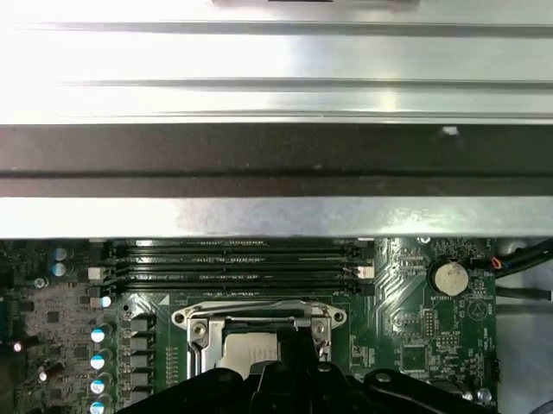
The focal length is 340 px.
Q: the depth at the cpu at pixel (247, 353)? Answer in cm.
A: around 19.4 centimeters
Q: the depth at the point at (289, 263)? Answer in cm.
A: around 20.2 centimeters
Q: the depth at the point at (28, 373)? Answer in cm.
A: around 19.9 centimeters
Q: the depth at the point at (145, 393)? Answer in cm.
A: around 19.3 centimeters
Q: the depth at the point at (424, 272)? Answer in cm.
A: around 20.5 centimeters
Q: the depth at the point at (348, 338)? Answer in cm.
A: around 20.3 centimeters
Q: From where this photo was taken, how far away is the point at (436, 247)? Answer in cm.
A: around 20.6 centimeters
